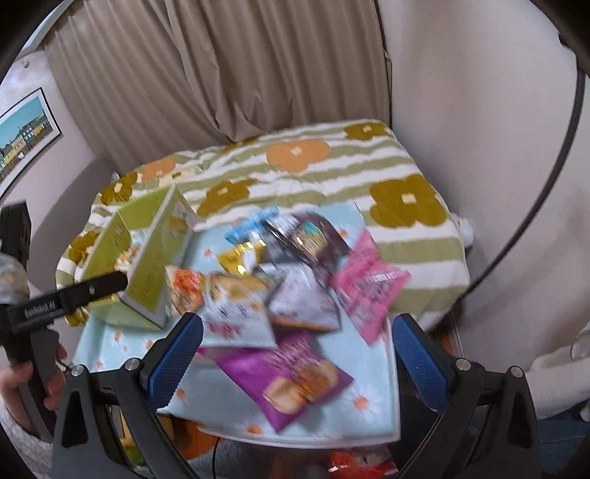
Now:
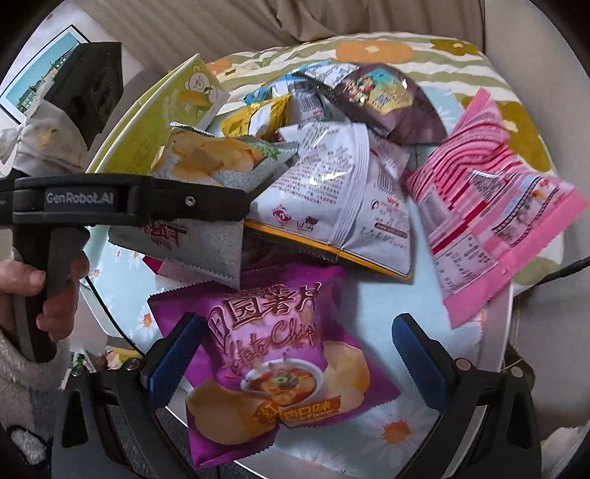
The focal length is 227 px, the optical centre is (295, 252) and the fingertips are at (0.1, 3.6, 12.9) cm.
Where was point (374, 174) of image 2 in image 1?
[317, 288]
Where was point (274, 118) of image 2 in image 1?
[258, 259]
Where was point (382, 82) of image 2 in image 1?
[310, 232]
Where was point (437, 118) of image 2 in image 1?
[342, 241]
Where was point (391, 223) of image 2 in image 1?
[327, 307]
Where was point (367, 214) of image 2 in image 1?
[317, 306]
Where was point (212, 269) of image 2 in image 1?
[257, 342]
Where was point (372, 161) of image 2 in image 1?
[315, 283]
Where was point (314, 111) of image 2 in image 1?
[277, 250]
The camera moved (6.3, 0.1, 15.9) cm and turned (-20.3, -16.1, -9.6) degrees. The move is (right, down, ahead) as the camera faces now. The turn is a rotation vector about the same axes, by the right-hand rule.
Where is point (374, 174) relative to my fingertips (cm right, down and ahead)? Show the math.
Same point in image 1: (317, 288)
Lens distortion: too large to triangulate
Depth by eye ≈ 11.2 cm
Right of the camera ≈ 4.3 cm
Down from the camera ≈ -4.2 cm
From the fingertips = (right, down, depth) − fingertips = (4.3, -4.2, 11.2) − (0.1, 3.6, 12.9) = (4.2, -7.8, -1.7) cm
Is that point where the fingertips would close? no
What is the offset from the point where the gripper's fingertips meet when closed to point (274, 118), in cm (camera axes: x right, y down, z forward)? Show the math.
Same point in image 1: (258, 259)
Lens distortion: too large to triangulate
Depth by eye ≈ 15.9 cm
Right of the camera ≈ -1.7 cm
Down from the camera ≈ -10.8 cm
From the fingertips = (right, down, depth) − fingertips = (-1.7, -10.8, 15.9) − (0.1, 3.6, 12.9) = (-1.8, -14.4, 3.0) cm
Is that point where the fingertips would close? no
